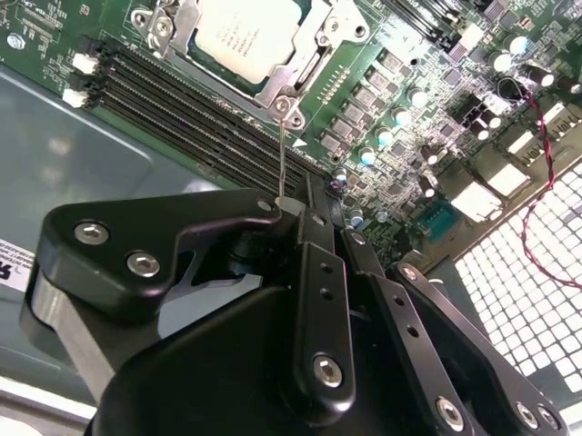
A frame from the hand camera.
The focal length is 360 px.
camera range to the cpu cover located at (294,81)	7.3 inches.
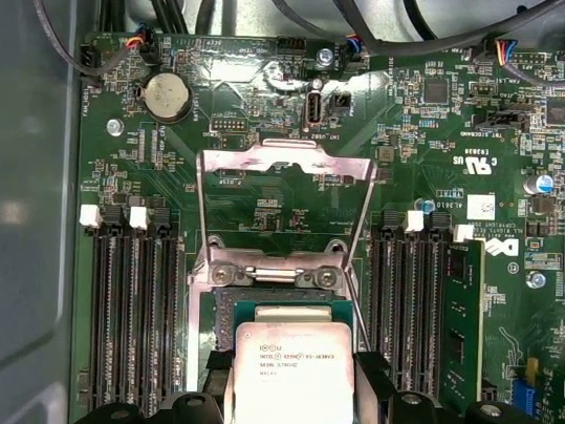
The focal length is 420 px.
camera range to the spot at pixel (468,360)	6.5 inches.
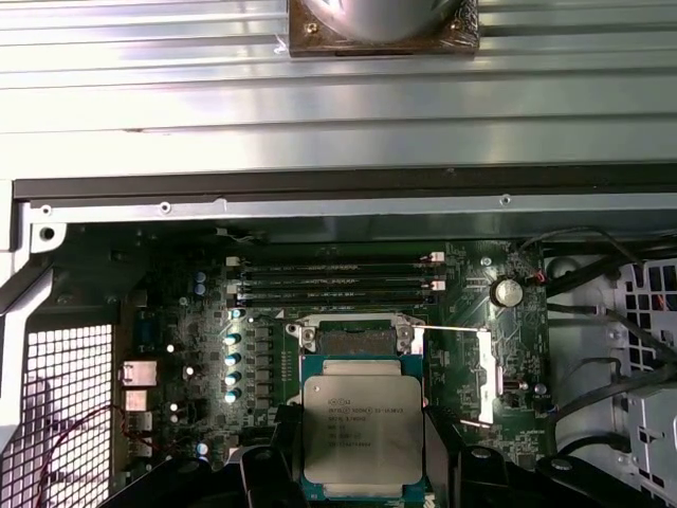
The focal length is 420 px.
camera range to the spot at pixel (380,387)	5.9 inches.
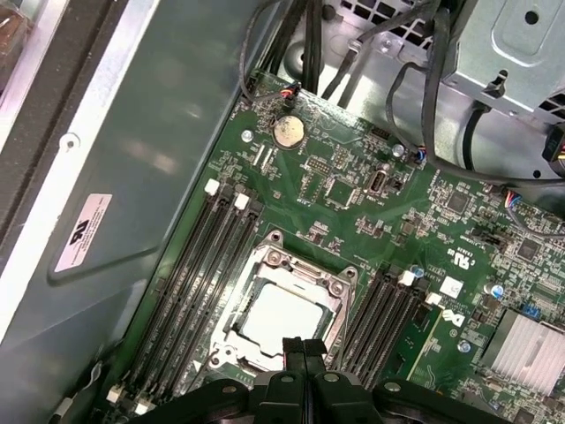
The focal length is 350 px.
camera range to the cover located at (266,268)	9.0 inches.
